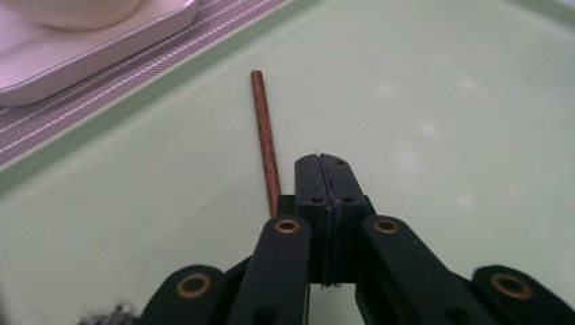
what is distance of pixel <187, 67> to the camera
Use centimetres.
16.5
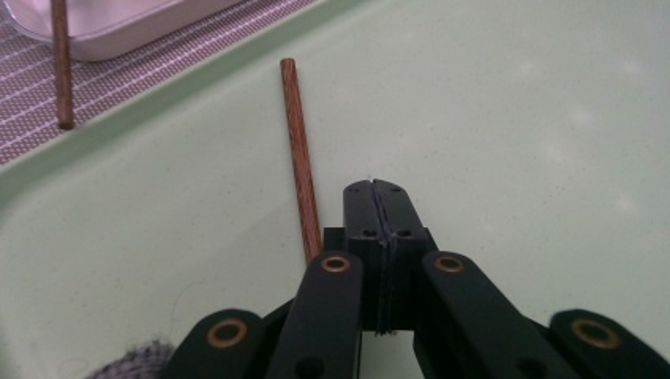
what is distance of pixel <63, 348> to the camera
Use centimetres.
10.5
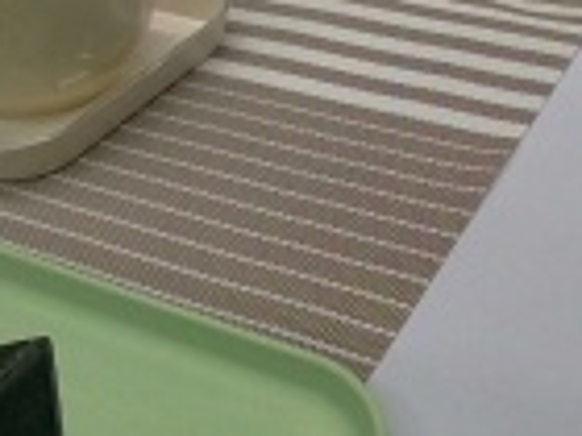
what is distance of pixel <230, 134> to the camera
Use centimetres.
36.1
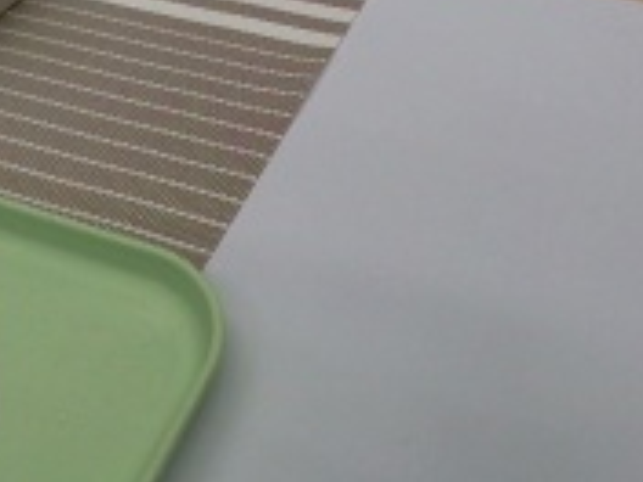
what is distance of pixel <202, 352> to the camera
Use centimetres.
22.0
